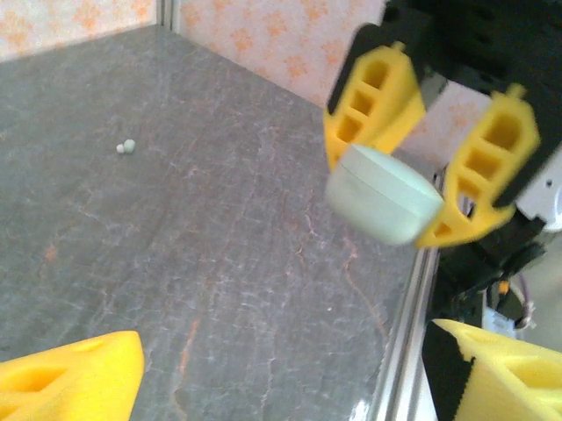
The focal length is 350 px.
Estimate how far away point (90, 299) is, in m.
0.335
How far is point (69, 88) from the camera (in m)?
0.549
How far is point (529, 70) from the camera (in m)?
0.106
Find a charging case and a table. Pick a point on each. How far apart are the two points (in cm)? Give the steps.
Charging case: pixel (384, 194), depth: about 11.4 cm
Table: pixel (220, 263), depth: about 40.4 cm
Offset in the image plane: about 12.1 cm
Depth offset = 40.4 - 11.4 = 29.0 cm
Total distance = sqrt(offset in the image plane^2 + depth offset^2) = sqrt(12.1^2 + 29.0^2) = 31.4 cm
